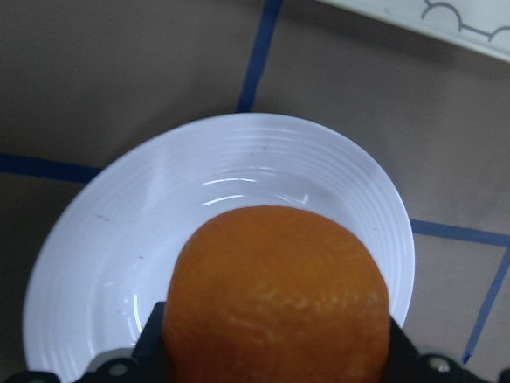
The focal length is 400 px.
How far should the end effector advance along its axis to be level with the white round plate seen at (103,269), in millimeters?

47 mm

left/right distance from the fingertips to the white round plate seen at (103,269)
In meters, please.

left 0.079 m

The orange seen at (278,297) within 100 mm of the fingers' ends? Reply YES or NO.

YES

